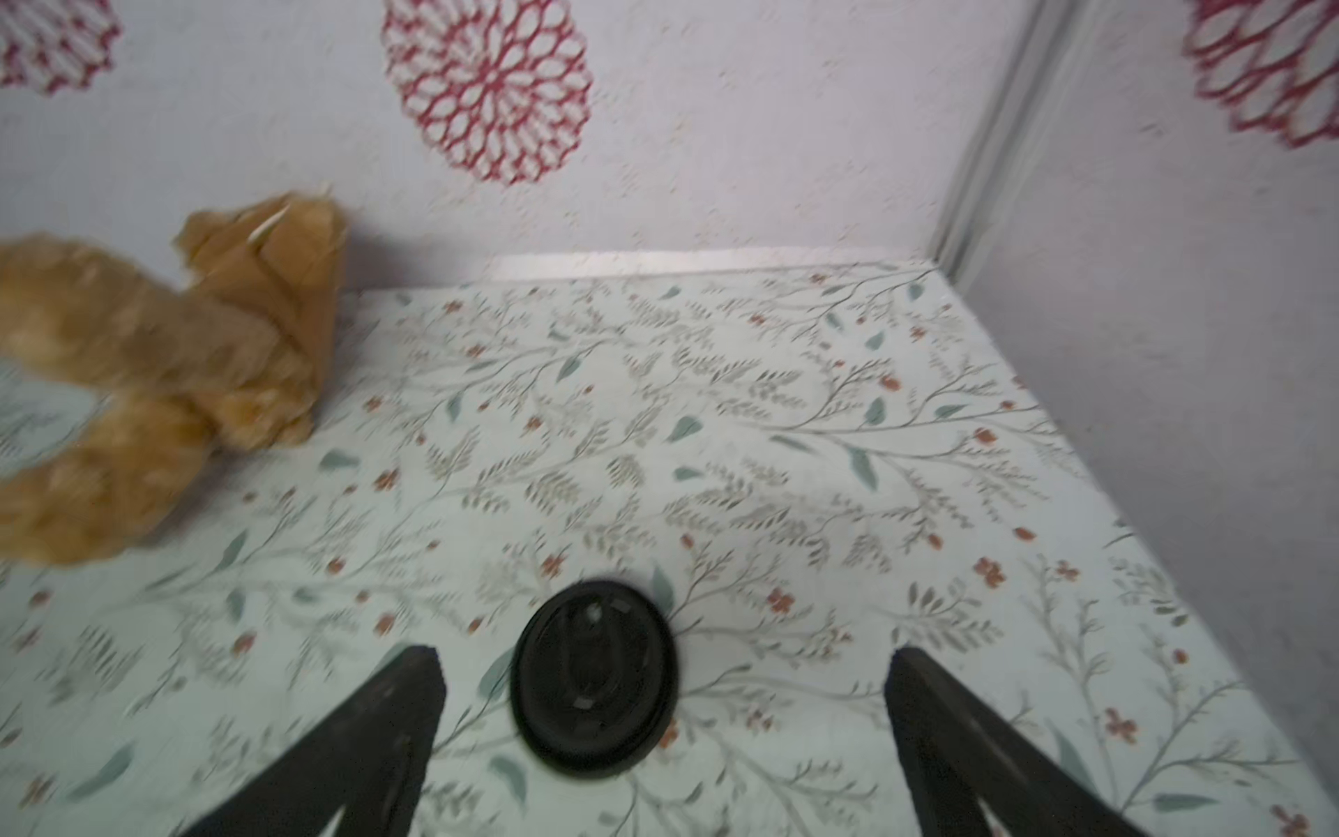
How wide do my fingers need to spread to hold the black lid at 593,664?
3.4 inches
